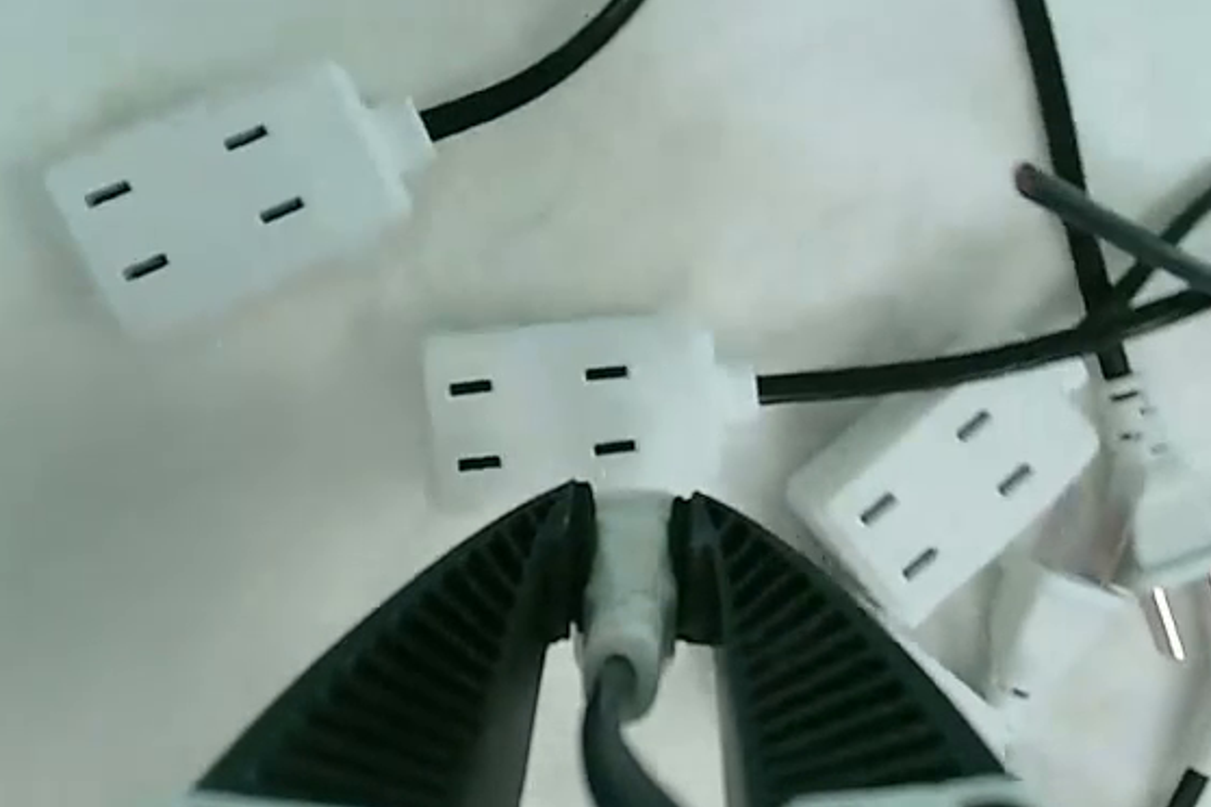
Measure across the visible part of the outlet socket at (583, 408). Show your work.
True size ≈ 5.4 cm
Edge pixels: (427, 417), (757, 400)
Apparent size = sqrt((757 - 427)^2 + (417 - 400)^2) = 330 px
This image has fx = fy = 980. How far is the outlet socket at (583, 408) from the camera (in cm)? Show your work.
Depth = focal length * true size / apparent size = 980 * 5.4 / 330 = 16.0 cm
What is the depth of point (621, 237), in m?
0.177
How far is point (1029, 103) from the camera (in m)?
0.187
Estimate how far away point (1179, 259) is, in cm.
17.6
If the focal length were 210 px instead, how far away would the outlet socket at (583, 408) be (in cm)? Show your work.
Depth = focal length * true size / apparent size = 210 * 5.4 / 330 = 3.4 cm
